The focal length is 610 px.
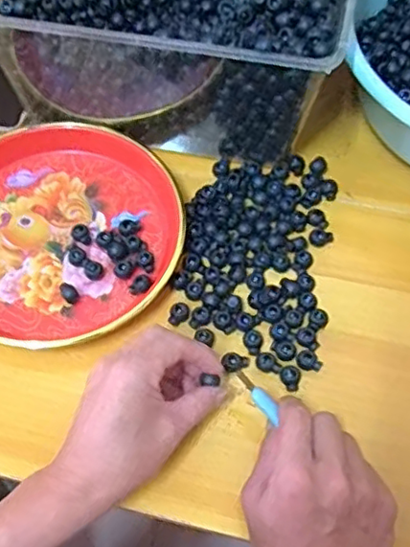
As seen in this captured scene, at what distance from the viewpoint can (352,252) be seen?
525mm

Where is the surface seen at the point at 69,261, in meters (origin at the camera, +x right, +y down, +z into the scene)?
(-0.114, -0.010, 0.511)

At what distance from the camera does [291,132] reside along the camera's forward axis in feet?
1.708

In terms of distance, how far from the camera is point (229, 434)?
45.6 centimetres

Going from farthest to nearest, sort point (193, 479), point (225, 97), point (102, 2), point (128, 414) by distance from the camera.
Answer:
point (102, 2) → point (225, 97) → point (193, 479) → point (128, 414)

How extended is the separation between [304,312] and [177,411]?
0.142 metres

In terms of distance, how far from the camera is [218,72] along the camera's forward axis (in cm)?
46.5

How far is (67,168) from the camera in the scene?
1.831 ft

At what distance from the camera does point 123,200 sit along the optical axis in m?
0.543

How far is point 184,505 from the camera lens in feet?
1.400

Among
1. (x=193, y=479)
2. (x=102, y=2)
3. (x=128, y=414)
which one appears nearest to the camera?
(x=128, y=414)

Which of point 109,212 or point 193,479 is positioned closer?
point 193,479

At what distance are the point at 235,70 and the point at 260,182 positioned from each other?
4.50 inches

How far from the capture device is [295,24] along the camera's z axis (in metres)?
0.471

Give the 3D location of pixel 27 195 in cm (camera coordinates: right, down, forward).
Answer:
(-16.0, -7.0, 54.2)

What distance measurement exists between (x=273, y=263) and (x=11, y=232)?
227 millimetres

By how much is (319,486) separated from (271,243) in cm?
21.2

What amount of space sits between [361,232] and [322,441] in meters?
0.203

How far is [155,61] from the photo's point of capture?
0.469m

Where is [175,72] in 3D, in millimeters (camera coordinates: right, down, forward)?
(-23, -154, 476)

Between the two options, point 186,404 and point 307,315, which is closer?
point 186,404

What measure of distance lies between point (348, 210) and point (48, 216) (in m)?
0.260
